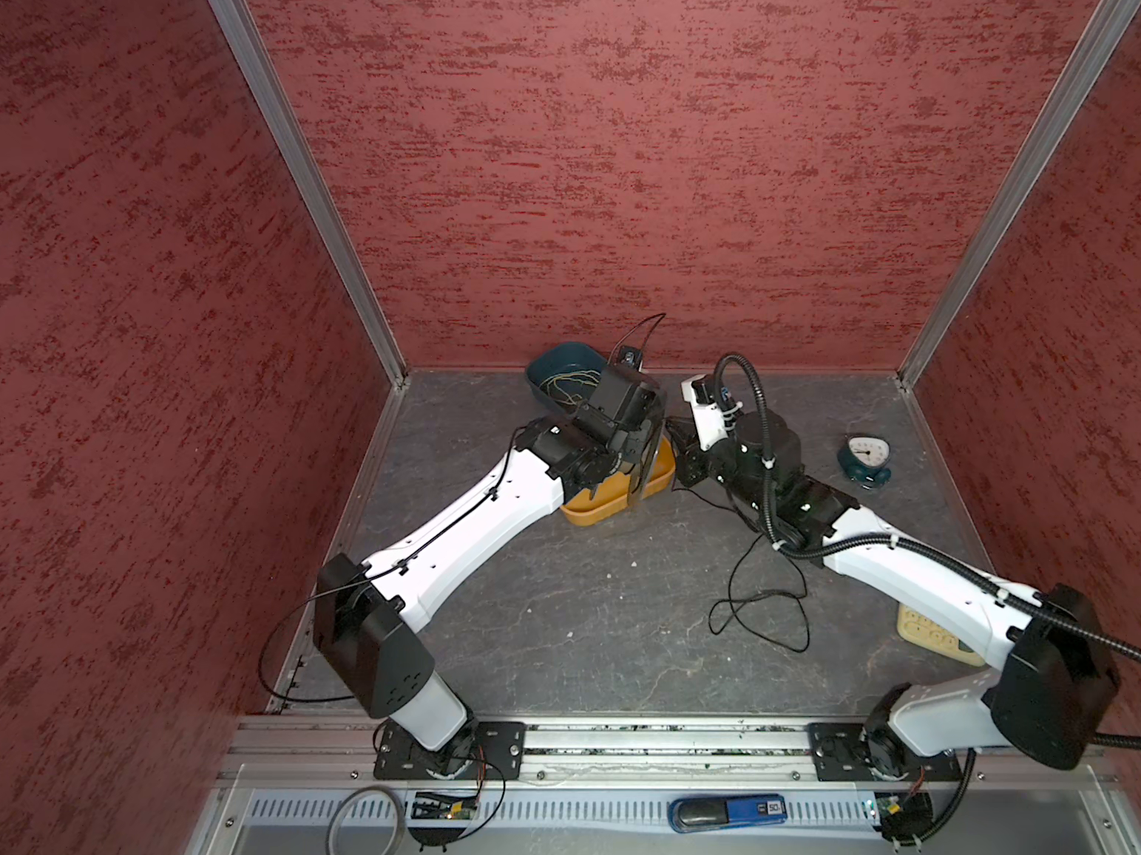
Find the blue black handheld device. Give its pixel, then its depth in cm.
(685, 814), 66.7 cm
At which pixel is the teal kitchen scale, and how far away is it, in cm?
(864, 458), 103.8 cm
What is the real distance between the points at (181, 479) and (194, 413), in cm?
8.6
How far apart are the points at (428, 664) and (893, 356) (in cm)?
115.9
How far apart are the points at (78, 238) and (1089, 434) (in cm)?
127.7
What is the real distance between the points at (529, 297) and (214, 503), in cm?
64.1
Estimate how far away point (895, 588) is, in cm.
52.5
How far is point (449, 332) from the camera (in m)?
1.200
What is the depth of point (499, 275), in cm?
107.1
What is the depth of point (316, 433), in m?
0.983
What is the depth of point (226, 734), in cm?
76.5
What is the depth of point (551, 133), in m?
0.853
